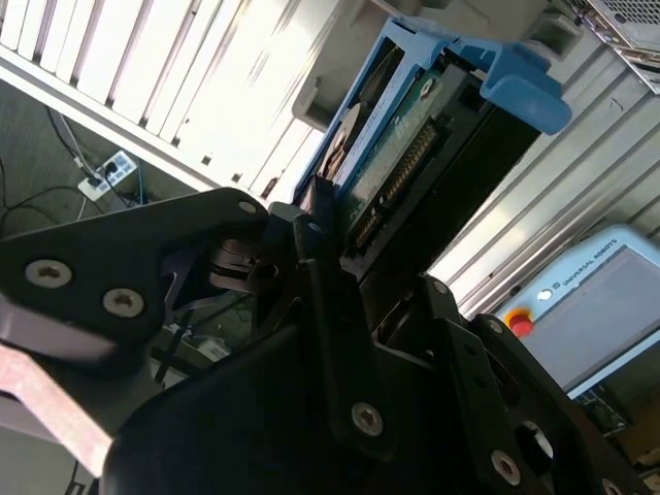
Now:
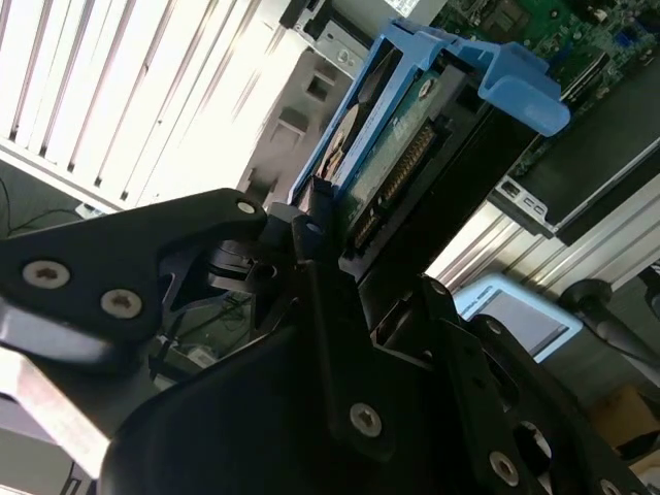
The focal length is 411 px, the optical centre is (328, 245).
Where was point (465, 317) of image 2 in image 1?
[574, 282]
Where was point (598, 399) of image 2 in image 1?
[638, 396]
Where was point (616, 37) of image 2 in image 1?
out of view
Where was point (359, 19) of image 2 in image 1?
out of view
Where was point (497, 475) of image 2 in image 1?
on the gripper
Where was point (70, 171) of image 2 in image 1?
[75, 86]
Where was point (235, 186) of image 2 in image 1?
[292, 105]
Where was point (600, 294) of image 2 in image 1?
out of view
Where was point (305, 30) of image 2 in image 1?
out of view
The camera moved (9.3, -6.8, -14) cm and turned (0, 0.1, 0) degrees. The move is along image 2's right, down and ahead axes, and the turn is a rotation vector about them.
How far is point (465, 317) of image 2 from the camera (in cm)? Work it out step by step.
Match in image 1: (574, 282)
Lens distortion: small
Corrected for the turn = (574, 282) rotated by (0, -0.1, 0) degrees = (573, 282)
Parallax in x = 573 - 465 = 108 px
Pixels from centre = 573 - 328 = 245 px
Depth = (focal length * move right - pixels from centre * move ahead) / parallax = (411 * 9.3 - 245 * (-14)) / 108 = (3822.3 - (-3430)) / 108 = 7252.3 / 108 = 67.2 cm
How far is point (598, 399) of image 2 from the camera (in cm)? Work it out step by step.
Match in image 1: (638, 396)
Lens distortion: small
Corrected for the turn = (638, 396) rotated by (0, -0.1, 0) degrees = (637, 396)
Parallax in x = 637 - 598 = 39 px
Pixels from centre = 637 - 328 = 309 px
Depth = (focal length * move right - pixels from centre * move ahead) / parallax = (411 * 9.3 - 309 * (-14)) / 39 = (3822.3 - (-4326)) / 39 = 8148.3 / 39 = 208.9 cm
